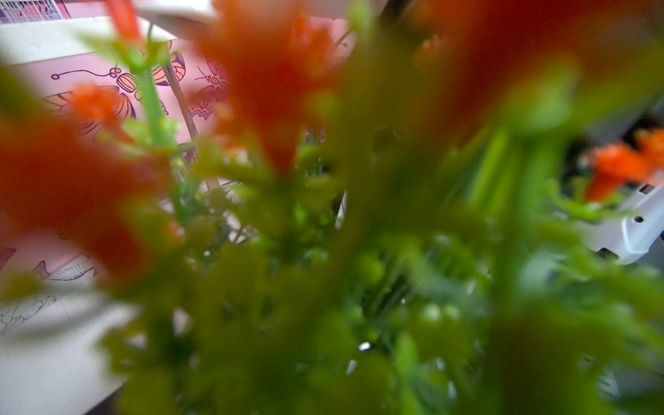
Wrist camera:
[request] Estimate the camera's range to point (194, 368). Use inches.
[reply] 2.6
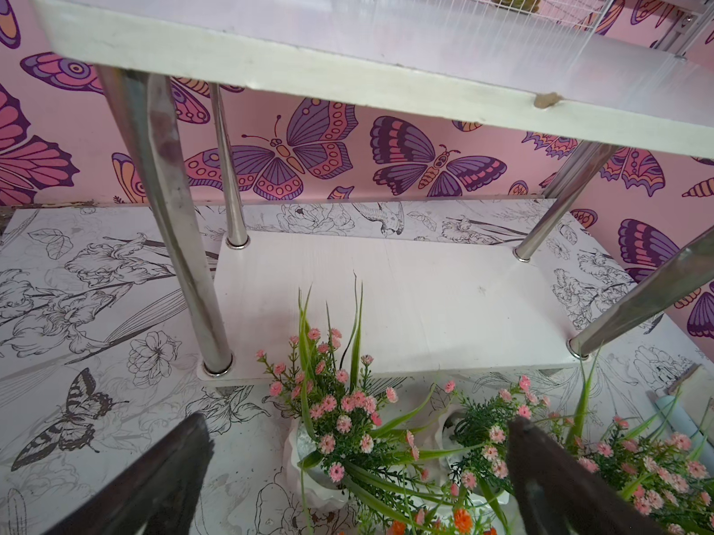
[request] Estimate the camera's range to point (371, 211). Use inches.
[reply] 24.0
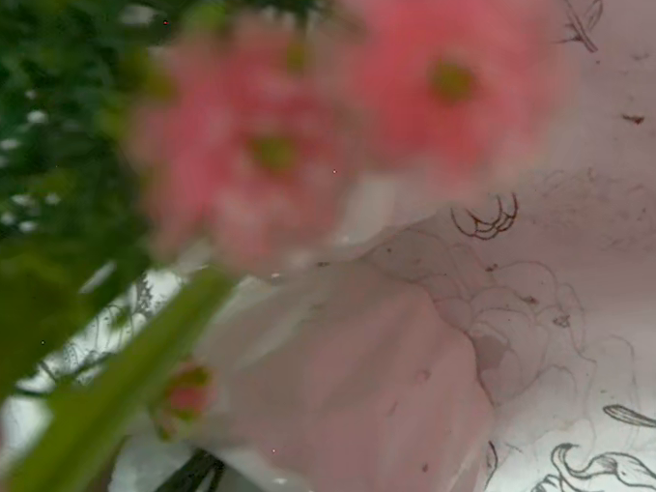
[request] Estimate the camera's range to point (632, 332). Use inches.
[reply] 6.5
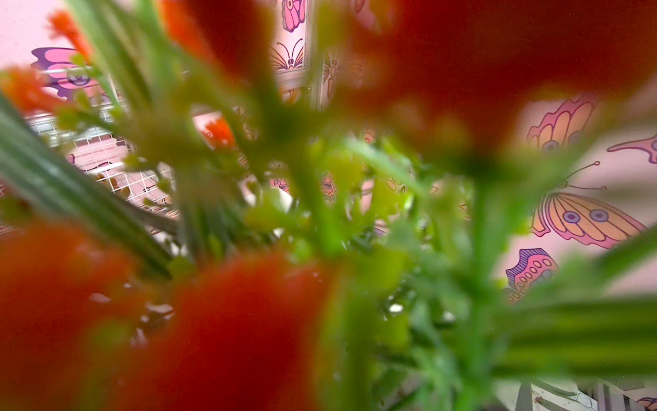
[request] Estimate the camera's range to point (637, 181). Use inches.
[reply] 16.0
